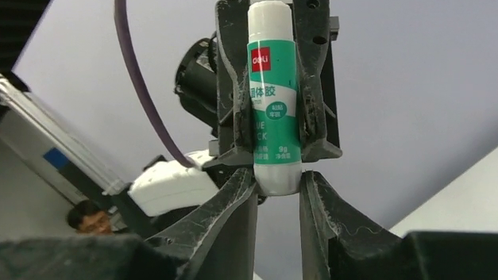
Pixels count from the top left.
I need the width of the glue tube at (x=272, y=70).

1.7 cm

How long does the glue tube at (x=272, y=70) measure from end to end?

7.4 cm

Camera distance of the glue tube at (x=272, y=70)?

12.8 cm

